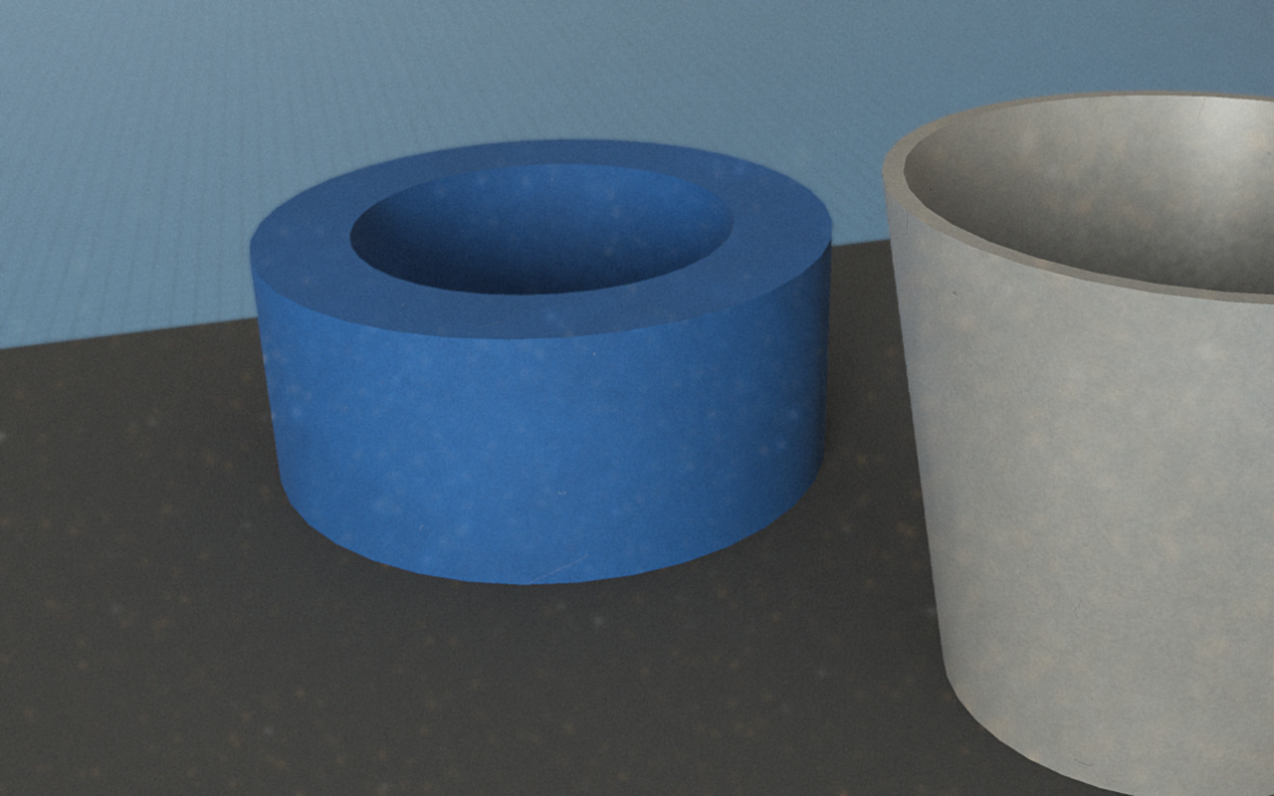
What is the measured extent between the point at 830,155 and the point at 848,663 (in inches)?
96.71

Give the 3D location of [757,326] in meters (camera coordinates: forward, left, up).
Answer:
(0.272, -0.021, 0.013)

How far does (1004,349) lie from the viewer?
19.5 centimetres

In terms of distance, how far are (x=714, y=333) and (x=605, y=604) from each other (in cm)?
5.1

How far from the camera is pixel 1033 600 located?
213 mm

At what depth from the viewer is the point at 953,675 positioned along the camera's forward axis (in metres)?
0.244

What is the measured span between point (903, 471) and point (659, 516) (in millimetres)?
61

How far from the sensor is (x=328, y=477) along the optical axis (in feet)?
0.930

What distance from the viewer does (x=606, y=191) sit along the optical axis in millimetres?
341

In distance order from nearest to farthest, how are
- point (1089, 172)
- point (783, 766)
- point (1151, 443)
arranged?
point (1151, 443) → point (783, 766) → point (1089, 172)

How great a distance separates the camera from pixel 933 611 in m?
0.266

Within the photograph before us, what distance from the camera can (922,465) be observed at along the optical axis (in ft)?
0.756

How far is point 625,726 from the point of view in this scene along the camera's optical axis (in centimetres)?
23.9

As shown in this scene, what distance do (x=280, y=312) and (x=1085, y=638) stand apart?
0.150 meters

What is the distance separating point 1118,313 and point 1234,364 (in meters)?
0.014

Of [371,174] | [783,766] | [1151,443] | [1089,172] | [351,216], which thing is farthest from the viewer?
[371,174]

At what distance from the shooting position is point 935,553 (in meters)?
0.236

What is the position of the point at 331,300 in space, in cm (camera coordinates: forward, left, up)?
(27.2, 5.4, 1.7)

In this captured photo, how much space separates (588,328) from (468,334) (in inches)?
0.79

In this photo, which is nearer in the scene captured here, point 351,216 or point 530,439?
point 530,439

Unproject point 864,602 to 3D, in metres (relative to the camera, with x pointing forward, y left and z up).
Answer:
(0.268, -0.040, -0.036)
